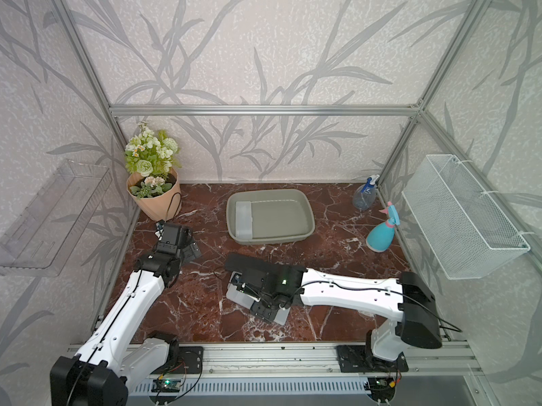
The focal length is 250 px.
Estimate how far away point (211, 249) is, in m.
0.999
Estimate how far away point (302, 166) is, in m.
1.216
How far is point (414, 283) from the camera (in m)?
0.445
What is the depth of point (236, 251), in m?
0.996
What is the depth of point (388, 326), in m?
0.558
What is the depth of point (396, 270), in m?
0.944
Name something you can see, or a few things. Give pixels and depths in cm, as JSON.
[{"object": "translucent white pencil case", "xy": [243, 219], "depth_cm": 106.6}, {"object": "clear blue spray bottle", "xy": [364, 199], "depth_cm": 114.9}, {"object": "white wire mesh basket", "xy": [459, 232], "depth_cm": 78.8}]
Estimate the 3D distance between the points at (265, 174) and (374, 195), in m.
0.503
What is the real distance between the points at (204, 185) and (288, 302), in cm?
83.9
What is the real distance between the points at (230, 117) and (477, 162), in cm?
84.1
